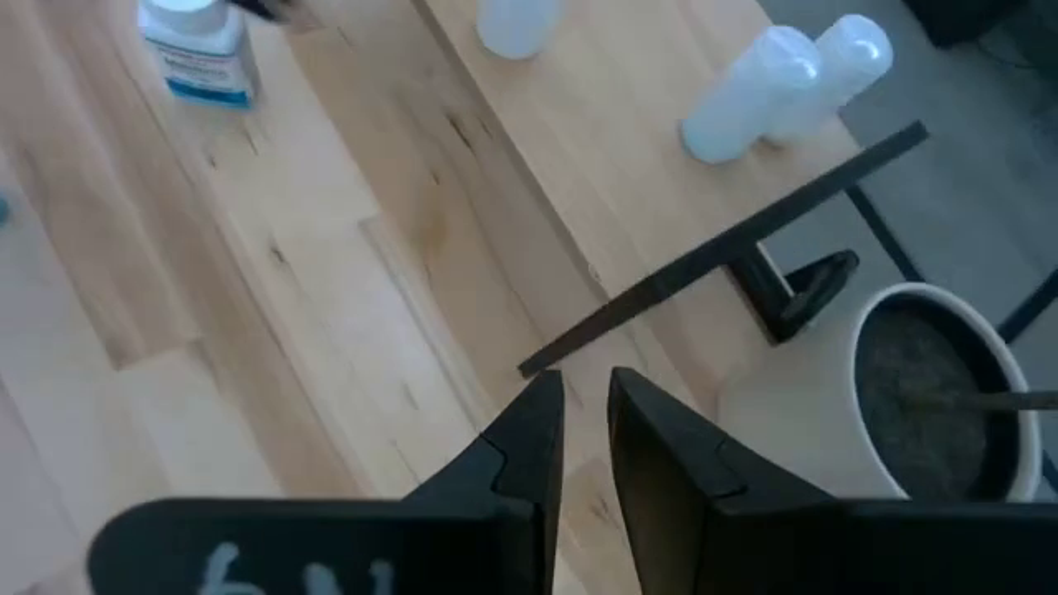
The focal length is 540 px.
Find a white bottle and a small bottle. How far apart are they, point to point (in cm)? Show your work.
White bottle: pixel (192, 30), depth: about 29.0 cm
Small bottle: pixel (516, 35), depth: about 24.8 cm
Difference in the image plane: about 18.1 cm
Depth difference = 29.0 - 24.8 = 4.2 cm
Total distance = sqrt(difference in the image plane^2 + depth difference^2) = sqrt(18.1^2 + 4.2^2) = 18.6 cm
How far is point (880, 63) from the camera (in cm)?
23.9
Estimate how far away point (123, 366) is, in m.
0.295
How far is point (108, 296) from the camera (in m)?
0.303
